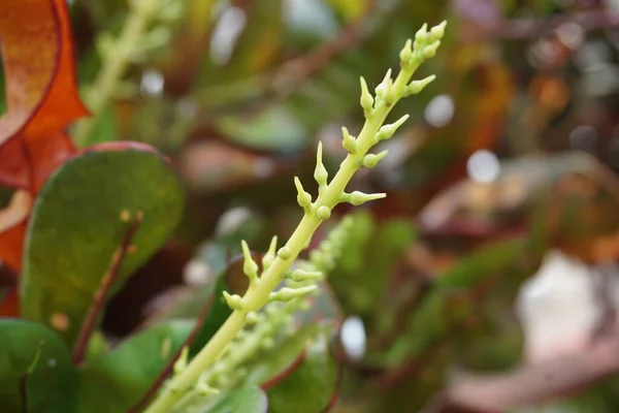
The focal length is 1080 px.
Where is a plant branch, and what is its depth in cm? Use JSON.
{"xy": [102, 293], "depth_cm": 31.8}
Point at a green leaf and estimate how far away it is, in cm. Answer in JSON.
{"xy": [93, 230], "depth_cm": 30.4}
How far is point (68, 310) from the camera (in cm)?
31.8
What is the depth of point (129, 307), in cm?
43.8
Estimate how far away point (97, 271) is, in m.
0.313
